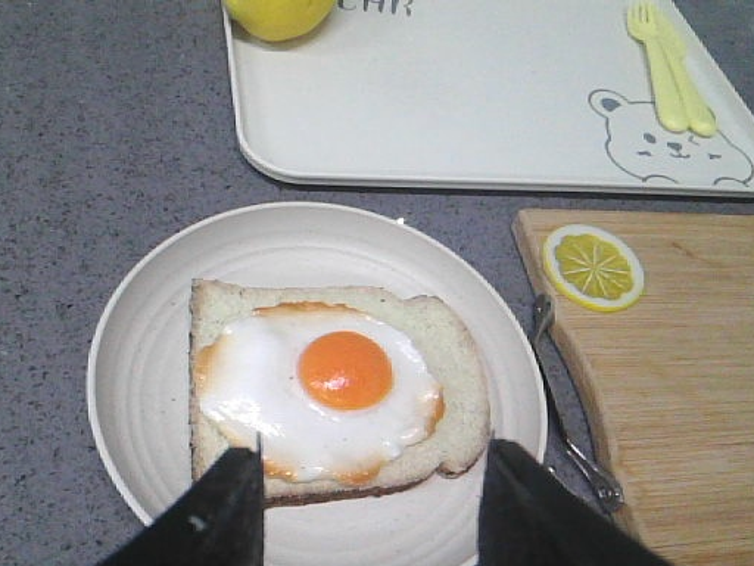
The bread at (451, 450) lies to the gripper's right.
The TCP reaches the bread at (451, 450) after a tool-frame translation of 3.9cm right, 9.1cm down and 18.0cm forward.
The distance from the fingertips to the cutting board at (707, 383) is 30.9cm.
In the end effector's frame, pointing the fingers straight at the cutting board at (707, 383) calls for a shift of 17.6cm right and 8.7cm down.
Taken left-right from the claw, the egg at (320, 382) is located 1.8cm left.
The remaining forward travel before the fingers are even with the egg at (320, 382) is 18.5cm.
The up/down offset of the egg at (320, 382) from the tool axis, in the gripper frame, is 6.0cm down.
